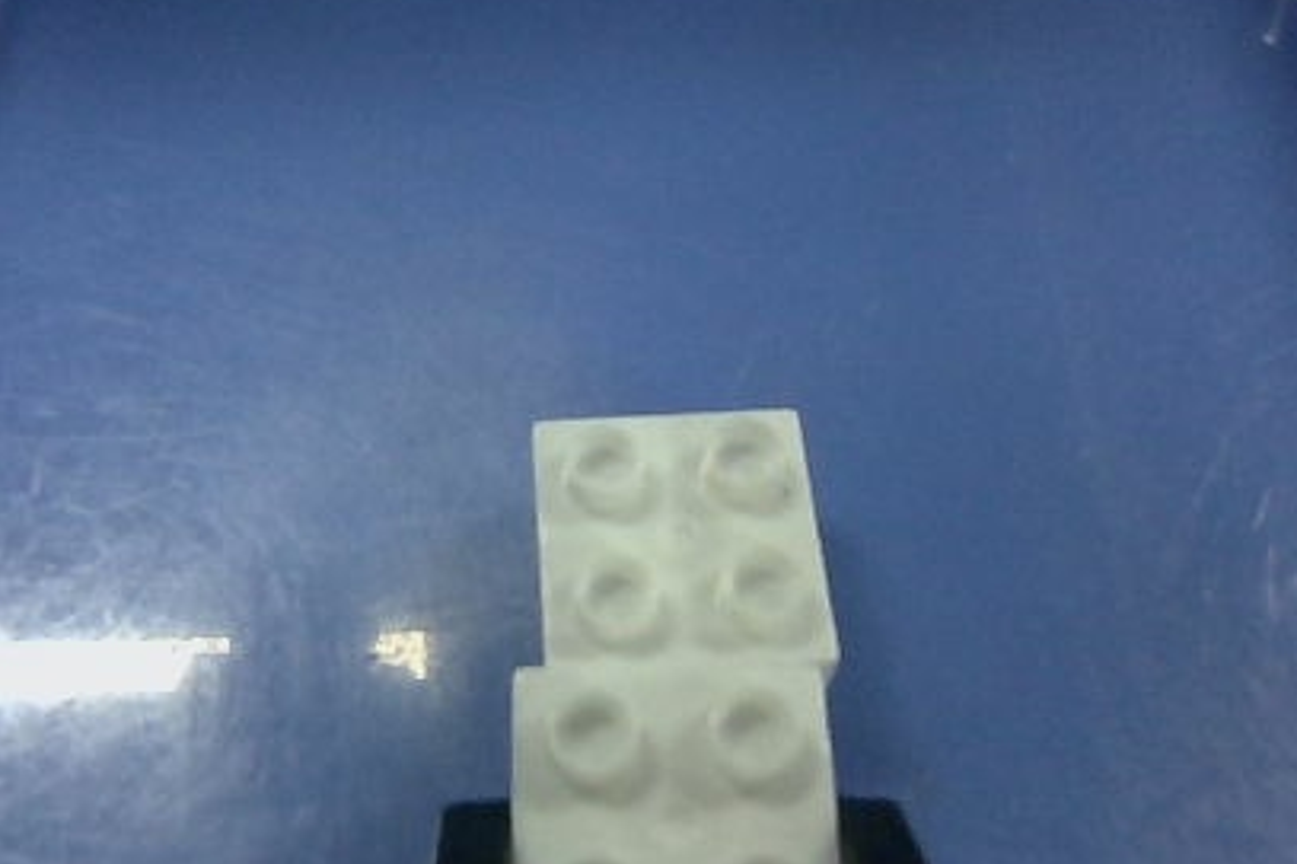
Does the block @ x=677, y=518 stretch wider than 3 inches? Answer yes or no.
No.
camera to the block @ x=677, y=518 distance pls
No need to be exact.
Estimated at 7 inches.
